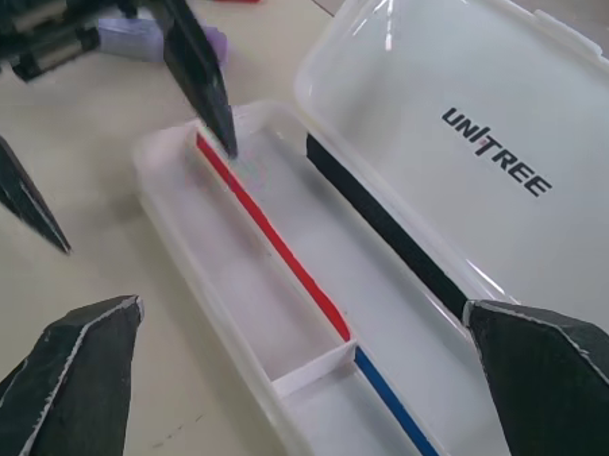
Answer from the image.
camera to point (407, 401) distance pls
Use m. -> 0.183 m or so.
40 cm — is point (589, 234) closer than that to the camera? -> Yes.
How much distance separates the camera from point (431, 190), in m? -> Roughly 0.230 m.
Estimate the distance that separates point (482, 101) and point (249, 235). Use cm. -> About 10.9 cm, straight-line.
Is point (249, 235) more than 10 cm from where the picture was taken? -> Yes.
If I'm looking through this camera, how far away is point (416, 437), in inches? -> The camera is 7.0 in from point (416, 437).
